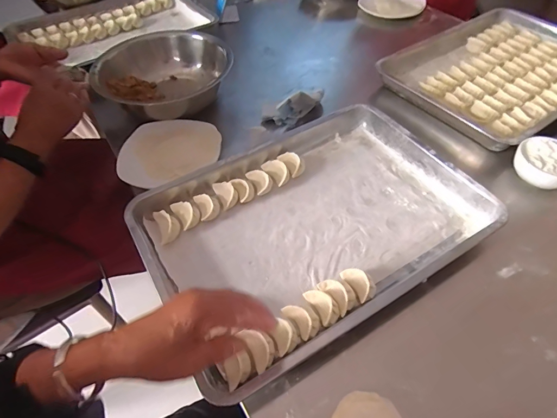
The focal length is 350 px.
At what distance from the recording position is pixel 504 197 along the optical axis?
2.145 ft

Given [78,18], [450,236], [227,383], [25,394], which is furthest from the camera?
[78,18]

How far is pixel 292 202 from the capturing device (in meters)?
0.602

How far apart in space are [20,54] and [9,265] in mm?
416

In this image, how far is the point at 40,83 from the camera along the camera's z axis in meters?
0.628

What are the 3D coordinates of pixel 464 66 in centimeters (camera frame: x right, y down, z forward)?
(43.0, -32.8, 81.7)

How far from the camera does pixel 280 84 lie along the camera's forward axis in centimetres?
85.0

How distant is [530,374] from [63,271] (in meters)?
0.723

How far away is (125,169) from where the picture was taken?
62.8cm

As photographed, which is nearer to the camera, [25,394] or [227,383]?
[25,394]

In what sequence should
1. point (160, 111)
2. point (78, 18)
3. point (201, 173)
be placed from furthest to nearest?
point (78, 18) → point (160, 111) → point (201, 173)

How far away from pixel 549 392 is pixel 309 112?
613 mm

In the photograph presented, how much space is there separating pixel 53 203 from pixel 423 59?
34.24 inches

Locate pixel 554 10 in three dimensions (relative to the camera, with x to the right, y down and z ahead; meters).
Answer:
(1.223, -0.879, 1.572)

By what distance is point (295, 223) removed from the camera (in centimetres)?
57.5

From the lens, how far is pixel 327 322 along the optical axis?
1.483 feet

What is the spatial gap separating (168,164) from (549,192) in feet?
2.229

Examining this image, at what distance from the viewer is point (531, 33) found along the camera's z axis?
0.913 metres

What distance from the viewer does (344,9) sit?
121.9 cm

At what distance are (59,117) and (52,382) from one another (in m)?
0.481

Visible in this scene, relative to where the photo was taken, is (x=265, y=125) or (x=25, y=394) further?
(x=265, y=125)

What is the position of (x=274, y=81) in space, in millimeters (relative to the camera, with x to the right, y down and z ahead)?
(-10, -308, 856)

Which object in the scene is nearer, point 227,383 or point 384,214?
point 227,383
